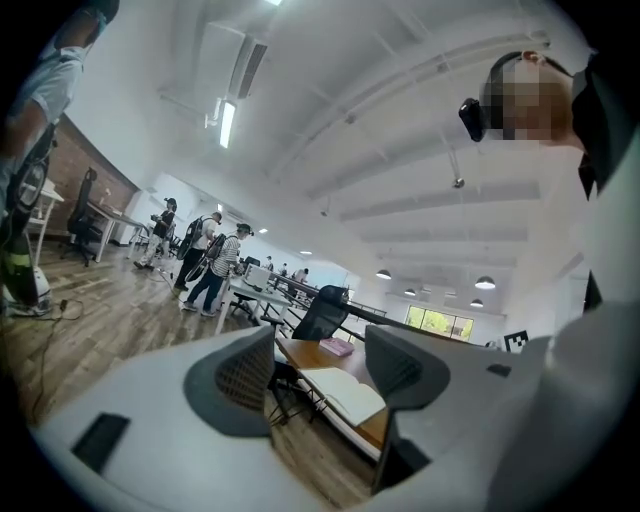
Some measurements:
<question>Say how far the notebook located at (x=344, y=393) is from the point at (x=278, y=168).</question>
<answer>13.0 ft</answer>
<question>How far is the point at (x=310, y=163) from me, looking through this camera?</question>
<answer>10.2 ft</answer>
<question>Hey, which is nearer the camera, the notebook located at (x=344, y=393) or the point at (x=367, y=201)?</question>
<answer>the notebook located at (x=344, y=393)</answer>
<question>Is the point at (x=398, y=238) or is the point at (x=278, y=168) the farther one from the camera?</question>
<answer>the point at (x=398, y=238)</answer>
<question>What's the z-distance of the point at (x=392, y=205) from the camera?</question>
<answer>12.1 ft</answer>
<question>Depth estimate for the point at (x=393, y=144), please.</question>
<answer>6.8 ft</answer>
